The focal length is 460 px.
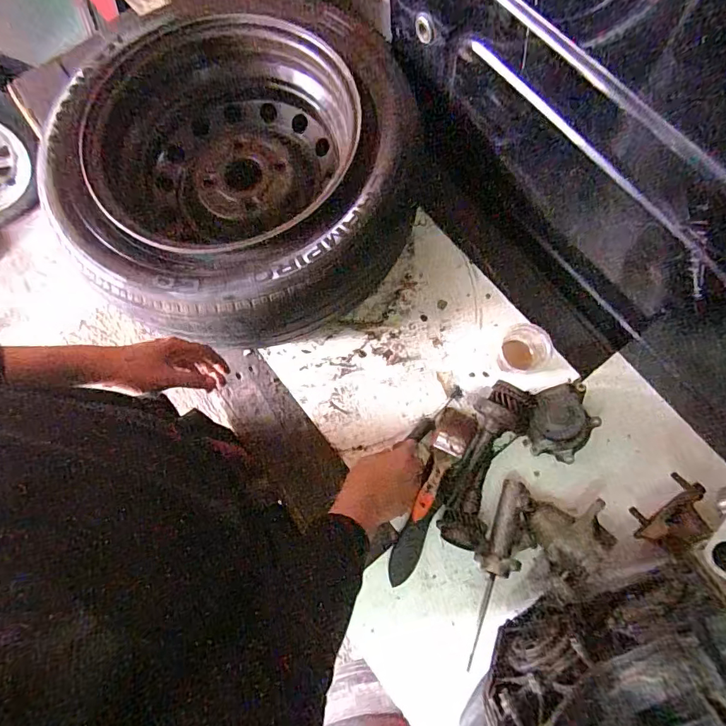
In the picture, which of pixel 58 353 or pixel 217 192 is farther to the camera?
pixel 217 192

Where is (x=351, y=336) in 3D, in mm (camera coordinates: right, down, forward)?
(-18, -42, 728)

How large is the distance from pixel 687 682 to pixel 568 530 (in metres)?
0.22

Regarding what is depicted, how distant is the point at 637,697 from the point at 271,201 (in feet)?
2.41

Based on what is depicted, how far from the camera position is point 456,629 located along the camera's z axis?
616 millimetres

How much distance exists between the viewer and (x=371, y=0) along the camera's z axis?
2.567ft

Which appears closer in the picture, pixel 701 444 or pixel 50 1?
pixel 701 444

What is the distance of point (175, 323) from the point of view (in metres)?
0.59

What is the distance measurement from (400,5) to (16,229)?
1661 mm

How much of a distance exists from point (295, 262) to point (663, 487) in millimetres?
594

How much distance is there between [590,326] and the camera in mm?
716

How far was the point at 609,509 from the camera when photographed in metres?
0.64

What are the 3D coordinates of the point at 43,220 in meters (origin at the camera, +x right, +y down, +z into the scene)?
(-1.161, -0.518, 1.664)

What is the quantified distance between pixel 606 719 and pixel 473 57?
708mm

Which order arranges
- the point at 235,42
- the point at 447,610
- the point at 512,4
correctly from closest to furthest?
the point at 512,4, the point at 447,610, the point at 235,42

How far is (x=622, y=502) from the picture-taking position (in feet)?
2.12

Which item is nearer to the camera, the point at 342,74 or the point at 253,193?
the point at 342,74

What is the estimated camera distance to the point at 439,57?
0.61m

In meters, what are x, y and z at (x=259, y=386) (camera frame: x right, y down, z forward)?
(-0.161, 0.036, 0.715)

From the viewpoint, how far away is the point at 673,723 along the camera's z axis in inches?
15.63

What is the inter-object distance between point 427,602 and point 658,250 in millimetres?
580

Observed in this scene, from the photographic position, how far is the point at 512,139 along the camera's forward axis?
61.0 centimetres

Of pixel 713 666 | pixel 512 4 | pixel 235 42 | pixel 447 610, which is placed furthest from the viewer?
pixel 235 42
